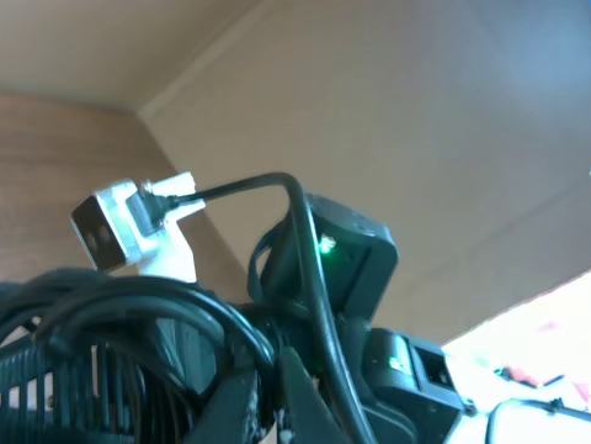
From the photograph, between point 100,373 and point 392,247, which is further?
point 392,247

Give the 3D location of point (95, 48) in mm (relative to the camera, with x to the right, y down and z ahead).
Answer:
(-316, -274, 612)

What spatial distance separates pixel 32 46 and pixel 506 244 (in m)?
0.842

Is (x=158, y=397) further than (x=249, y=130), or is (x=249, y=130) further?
(x=249, y=130)

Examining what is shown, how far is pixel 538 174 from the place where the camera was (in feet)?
2.419

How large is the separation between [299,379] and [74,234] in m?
0.531

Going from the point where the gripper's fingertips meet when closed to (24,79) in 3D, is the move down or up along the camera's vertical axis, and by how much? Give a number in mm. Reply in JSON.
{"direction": "up", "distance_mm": 246}

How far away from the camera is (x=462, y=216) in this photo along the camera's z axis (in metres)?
0.774

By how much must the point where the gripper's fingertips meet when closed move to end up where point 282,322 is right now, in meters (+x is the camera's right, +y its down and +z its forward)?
(-0.002, 0.024, 0.134)

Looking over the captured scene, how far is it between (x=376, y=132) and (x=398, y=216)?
169 mm

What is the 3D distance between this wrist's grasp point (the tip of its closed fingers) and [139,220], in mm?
135

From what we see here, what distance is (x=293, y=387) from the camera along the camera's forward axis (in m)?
0.071

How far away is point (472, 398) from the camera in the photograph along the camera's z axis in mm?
233

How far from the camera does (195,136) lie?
855 mm

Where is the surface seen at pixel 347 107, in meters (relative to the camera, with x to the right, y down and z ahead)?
(0.102, -0.223, 0.788)

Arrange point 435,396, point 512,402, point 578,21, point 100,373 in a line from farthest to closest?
point 578,21 → point 512,402 → point 435,396 → point 100,373

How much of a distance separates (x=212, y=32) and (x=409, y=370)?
0.758 metres

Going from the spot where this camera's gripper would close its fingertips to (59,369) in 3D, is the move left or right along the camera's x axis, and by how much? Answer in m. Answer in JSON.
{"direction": "left", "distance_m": 0.060}

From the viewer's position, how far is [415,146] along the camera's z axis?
774 mm

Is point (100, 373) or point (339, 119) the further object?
point (339, 119)

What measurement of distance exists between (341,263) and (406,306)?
644mm

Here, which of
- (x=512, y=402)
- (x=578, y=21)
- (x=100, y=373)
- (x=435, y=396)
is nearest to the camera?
(x=100, y=373)

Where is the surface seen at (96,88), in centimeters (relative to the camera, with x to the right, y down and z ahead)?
(-36.0, -24.2, 70.1)

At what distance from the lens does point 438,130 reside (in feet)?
2.502

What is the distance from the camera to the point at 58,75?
611 mm

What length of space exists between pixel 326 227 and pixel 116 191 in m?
0.110

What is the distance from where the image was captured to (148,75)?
0.773 meters
